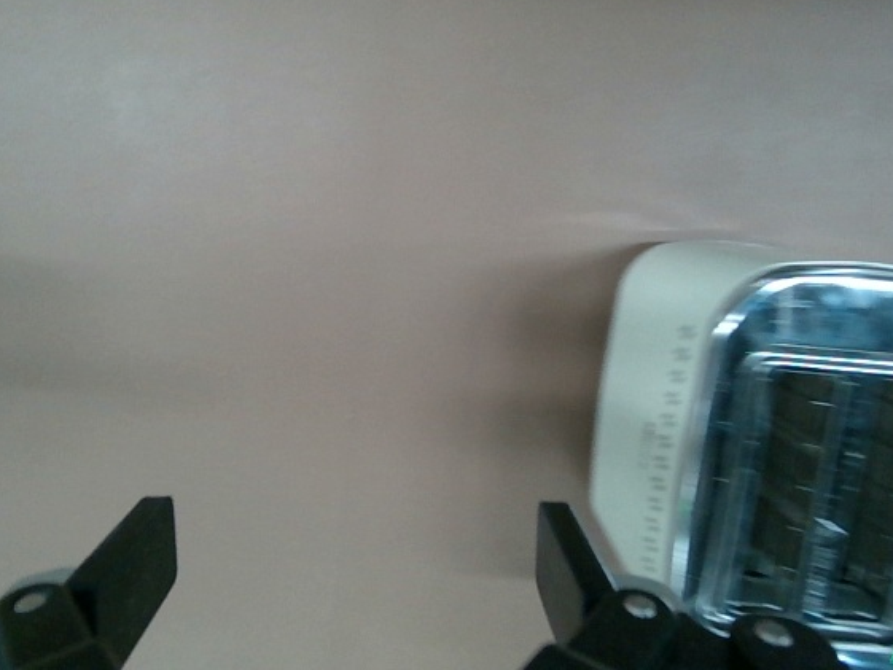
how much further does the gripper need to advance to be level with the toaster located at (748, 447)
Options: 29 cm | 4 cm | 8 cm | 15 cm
15 cm
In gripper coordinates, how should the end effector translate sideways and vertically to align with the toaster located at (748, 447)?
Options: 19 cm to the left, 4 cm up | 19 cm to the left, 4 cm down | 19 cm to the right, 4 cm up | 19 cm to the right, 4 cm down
19 cm to the right, 4 cm down
